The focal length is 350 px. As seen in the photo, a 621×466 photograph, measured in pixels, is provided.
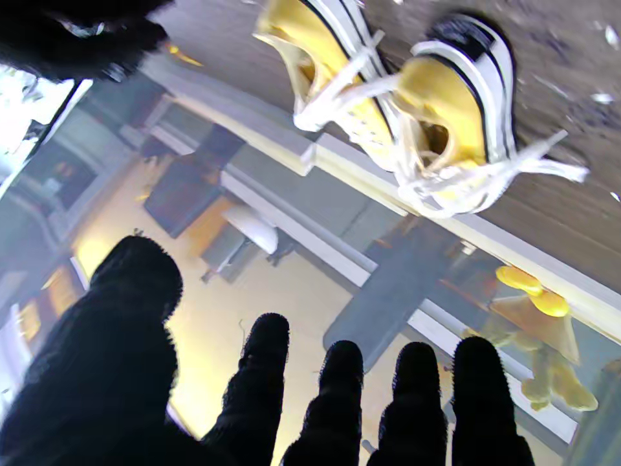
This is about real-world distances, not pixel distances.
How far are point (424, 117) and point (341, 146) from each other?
14.85 inches

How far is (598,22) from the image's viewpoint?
0.562 ft

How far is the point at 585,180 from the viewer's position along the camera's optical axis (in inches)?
10.47

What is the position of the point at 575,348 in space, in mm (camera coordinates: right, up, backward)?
(287, -125, -368)

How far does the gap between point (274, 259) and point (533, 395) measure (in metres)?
0.387

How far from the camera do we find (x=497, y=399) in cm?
8.6

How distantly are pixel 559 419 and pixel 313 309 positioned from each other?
0.317 meters

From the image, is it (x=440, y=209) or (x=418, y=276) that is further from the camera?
(x=418, y=276)

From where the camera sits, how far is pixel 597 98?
20.3 cm

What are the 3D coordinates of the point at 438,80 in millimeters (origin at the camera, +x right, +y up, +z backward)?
(78, 93, -219)

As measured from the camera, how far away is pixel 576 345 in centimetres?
36.8

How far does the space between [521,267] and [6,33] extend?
49.1 cm

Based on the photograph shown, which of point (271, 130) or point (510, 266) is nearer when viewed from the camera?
point (510, 266)

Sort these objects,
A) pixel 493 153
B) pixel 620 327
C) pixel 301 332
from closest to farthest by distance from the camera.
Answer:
pixel 493 153
pixel 620 327
pixel 301 332

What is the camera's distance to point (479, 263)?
1.441ft

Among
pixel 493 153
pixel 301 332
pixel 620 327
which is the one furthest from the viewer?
pixel 301 332

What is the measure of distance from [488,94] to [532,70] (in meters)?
0.031

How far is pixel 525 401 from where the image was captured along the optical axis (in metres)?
0.371

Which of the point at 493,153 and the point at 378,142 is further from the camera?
the point at 378,142

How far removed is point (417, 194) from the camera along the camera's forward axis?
0.302m

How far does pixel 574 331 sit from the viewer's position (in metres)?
0.373

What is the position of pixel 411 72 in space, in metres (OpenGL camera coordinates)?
(0.063, 0.099, -0.224)

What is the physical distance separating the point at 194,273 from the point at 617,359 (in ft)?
1.968
